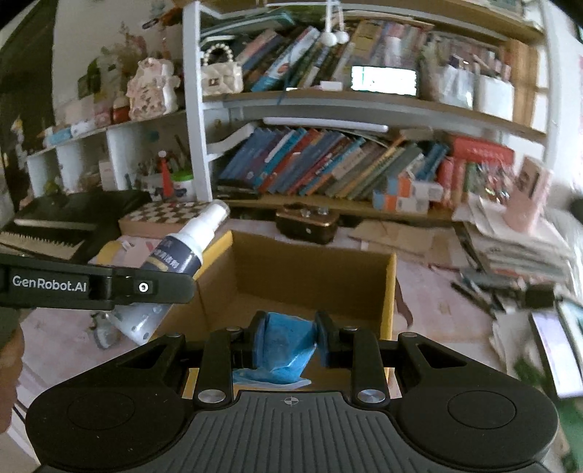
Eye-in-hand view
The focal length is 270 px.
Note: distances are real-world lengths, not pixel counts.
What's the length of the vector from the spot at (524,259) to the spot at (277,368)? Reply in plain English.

Straight-line distance, the spot at (524,259) to the spot at (277,368): 58.8 cm.

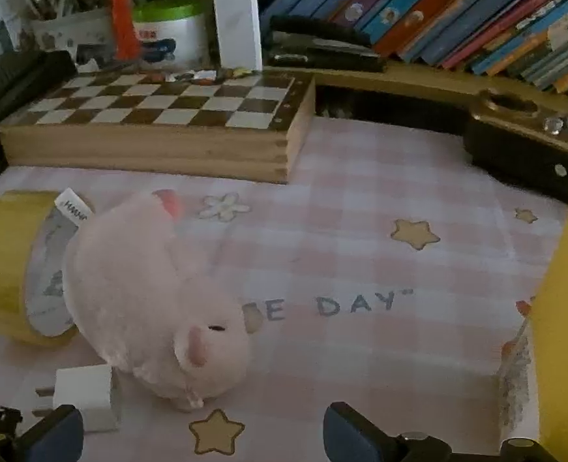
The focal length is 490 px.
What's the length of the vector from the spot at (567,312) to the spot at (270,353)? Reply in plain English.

Straight-line distance, the spot at (567,312) to the spot at (270,353): 15.3 cm.

